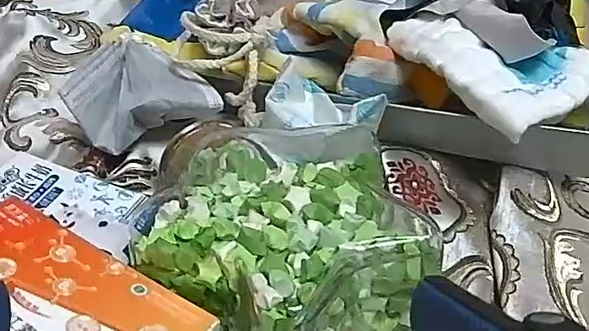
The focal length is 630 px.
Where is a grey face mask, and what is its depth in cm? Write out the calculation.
Location: (128, 93)
Edge pixels: (76, 123), (186, 68)
Span in the image = √((186 - 76)² + (123 - 68)²) = 123 px
True span ≈ 8.1 cm
Distance from the camera = focal length · true span / span in the image = 630 · 8.1 / 123 = 41.5 cm
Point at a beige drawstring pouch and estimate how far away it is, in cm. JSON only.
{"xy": [238, 17], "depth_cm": 40.9}
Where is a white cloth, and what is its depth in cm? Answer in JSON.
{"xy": [505, 75], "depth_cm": 33.6}
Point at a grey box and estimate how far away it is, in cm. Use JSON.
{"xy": [492, 135], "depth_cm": 34.1}
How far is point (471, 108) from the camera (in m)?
0.344
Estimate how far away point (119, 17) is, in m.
0.573
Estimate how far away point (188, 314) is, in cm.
26.3
